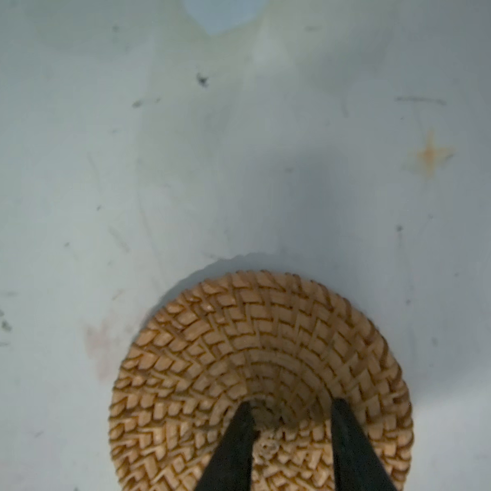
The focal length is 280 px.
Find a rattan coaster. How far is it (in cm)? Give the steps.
Pixel: (259, 338)
Edge pixels: (115, 381), (403, 381)
Span in pixels = 403 - 115 = 288 px
Physical span: about 10.0 cm
Distance = focal length * physical span / span in pixels = 280 * 10.0 / 288 = 9.7 cm
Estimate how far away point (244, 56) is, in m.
0.097
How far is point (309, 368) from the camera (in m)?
0.092
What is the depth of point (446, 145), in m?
0.095
